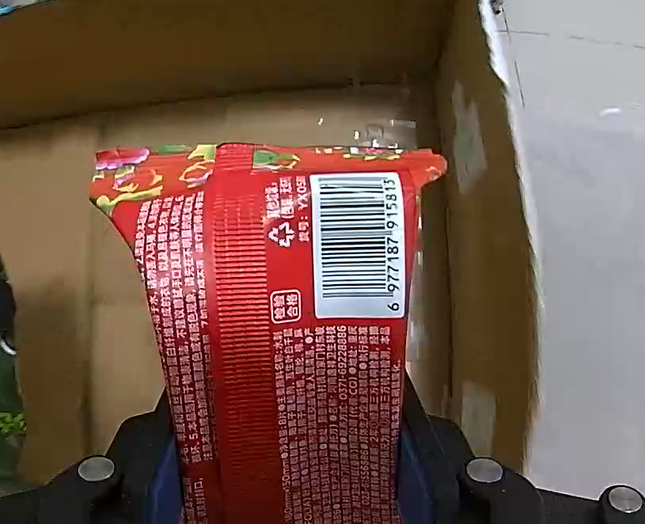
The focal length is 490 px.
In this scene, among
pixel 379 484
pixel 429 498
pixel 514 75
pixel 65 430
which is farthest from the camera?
pixel 514 75

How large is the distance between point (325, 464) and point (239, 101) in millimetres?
208

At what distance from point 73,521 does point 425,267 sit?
19.3cm

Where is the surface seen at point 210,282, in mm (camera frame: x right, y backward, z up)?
(-20, -87, -4)

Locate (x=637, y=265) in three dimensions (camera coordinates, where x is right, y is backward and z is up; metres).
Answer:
(0.176, -0.230, -0.003)

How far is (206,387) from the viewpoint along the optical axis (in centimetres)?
8.8

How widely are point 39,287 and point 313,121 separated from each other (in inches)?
7.17

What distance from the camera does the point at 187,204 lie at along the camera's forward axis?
0.088m

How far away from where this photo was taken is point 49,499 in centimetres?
6.2

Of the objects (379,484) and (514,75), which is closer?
(379,484)

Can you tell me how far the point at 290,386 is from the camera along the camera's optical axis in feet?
0.293

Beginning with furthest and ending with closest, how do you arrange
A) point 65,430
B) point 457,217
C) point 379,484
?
point 65,430, point 457,217, point 379,484

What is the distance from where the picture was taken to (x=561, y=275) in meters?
0.233

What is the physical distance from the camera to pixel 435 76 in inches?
8.99

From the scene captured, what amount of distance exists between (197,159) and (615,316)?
0.230 metres

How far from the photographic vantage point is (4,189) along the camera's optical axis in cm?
25.9

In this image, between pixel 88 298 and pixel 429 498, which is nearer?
pixel 429 498

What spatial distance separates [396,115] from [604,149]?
4.95 inches

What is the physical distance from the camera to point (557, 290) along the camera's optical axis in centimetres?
23.2

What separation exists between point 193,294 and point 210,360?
0.042ft

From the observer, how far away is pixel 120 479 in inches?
2.82

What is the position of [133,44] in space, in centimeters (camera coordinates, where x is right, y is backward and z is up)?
(-8.7, -19.8, 10.1)
